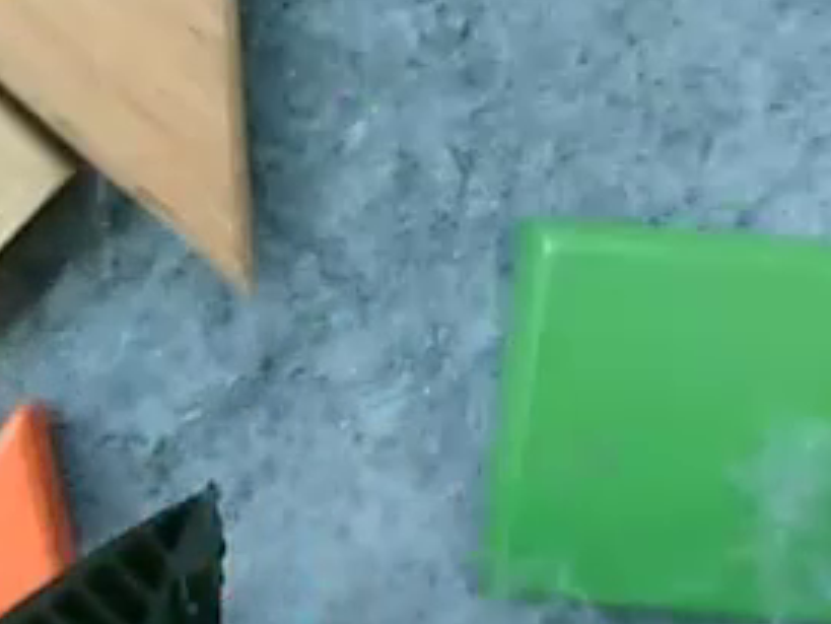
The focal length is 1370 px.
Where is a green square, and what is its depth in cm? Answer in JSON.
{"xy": [698, 418], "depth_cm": 12.5}
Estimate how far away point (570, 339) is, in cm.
12.2
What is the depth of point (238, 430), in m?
0.13
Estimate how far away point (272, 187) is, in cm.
12.3
